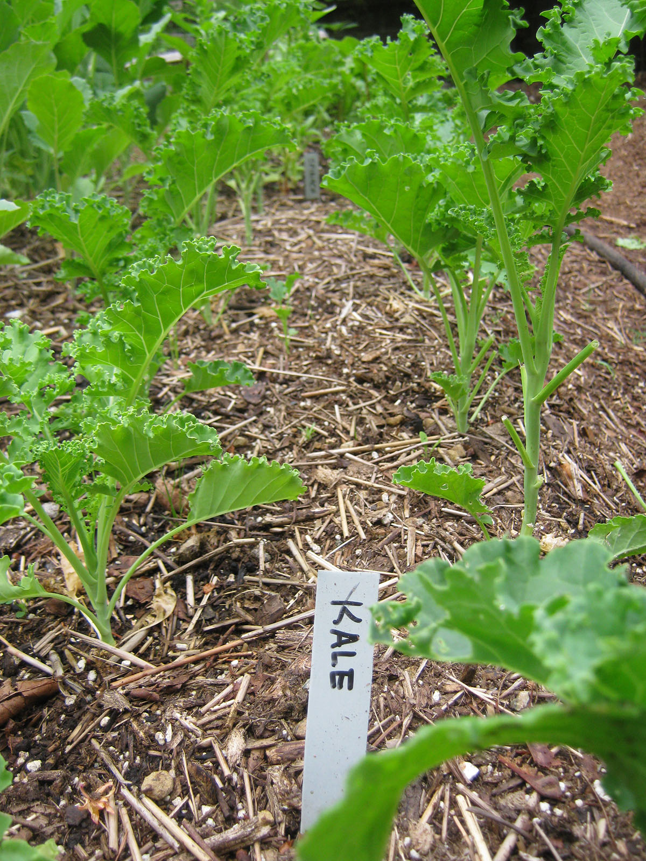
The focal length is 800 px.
The plastic plant marker at [337, 687] lies at roughly 358 mm from the camera.
The estimated width of the plastic plant marker at [337, 687] is 25 mm.
